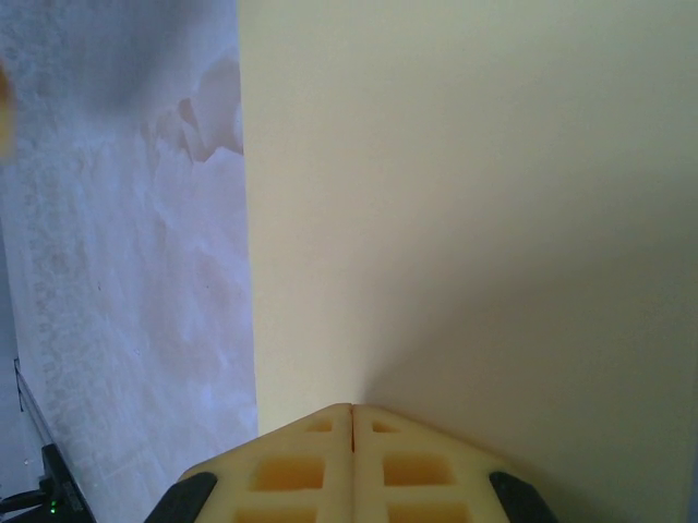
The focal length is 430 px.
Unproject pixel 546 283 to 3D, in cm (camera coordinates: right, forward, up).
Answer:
(2.9, 6.3, -0.3)

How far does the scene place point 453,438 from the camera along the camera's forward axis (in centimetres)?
7.9

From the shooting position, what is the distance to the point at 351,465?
0.066 meters

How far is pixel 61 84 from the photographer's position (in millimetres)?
240

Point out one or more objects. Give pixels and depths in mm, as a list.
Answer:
- pale yellow paper [469, 218]: 71 mm

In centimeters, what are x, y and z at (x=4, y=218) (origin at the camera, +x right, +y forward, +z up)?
(-38.5, 47.4, 5.3)

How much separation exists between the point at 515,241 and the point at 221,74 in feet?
0.312

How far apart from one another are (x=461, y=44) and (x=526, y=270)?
0.123 feet

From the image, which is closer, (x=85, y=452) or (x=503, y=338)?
(x=503, y=338)

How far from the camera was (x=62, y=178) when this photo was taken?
263mm

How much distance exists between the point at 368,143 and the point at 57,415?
0.438m

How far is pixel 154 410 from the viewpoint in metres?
0.196

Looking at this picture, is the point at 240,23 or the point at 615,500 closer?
the point at 615,500

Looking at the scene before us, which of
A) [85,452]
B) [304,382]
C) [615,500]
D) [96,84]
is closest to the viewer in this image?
[615,500]

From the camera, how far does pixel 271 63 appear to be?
103 mm

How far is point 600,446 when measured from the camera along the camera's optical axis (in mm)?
61

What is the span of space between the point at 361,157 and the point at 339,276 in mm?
26

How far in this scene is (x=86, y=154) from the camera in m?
0.221
